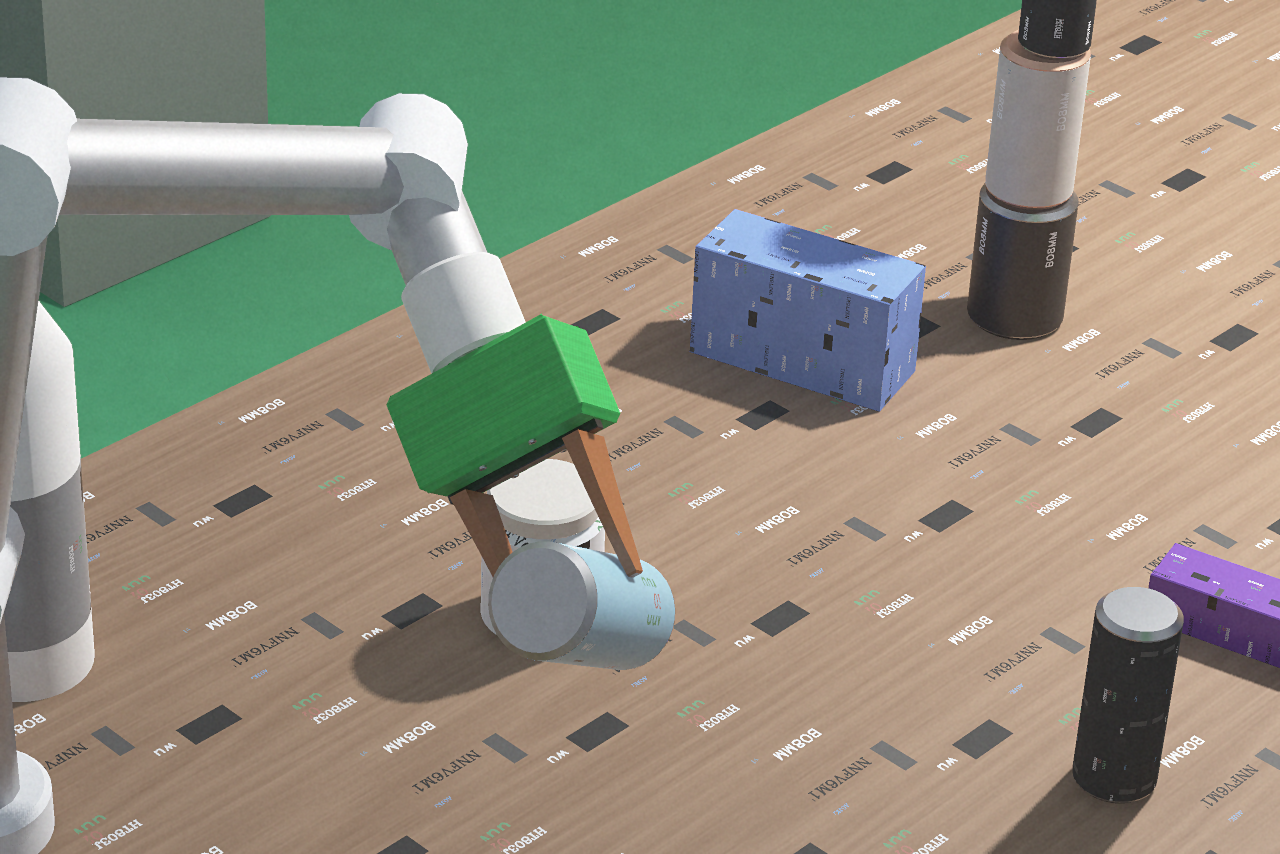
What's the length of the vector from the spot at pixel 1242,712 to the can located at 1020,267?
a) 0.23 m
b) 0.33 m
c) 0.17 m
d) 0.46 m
d
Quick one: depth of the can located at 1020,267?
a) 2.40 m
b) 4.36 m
a
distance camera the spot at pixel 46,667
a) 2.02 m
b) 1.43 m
a
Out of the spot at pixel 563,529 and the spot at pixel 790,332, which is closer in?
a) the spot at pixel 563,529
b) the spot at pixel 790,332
a
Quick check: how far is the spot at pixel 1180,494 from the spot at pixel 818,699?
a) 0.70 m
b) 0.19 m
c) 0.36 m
c
